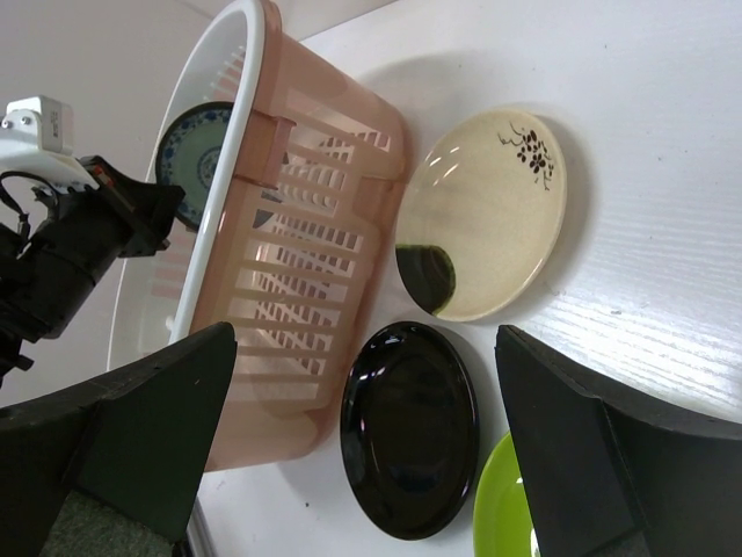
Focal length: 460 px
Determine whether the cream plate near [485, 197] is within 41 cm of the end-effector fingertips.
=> Yes.
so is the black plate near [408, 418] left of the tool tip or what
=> No.
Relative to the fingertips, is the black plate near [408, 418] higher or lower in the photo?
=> Lower.
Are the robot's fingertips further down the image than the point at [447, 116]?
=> Yes.
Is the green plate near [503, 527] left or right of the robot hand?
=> Right.
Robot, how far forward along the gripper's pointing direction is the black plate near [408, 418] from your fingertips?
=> 5.5 cm.
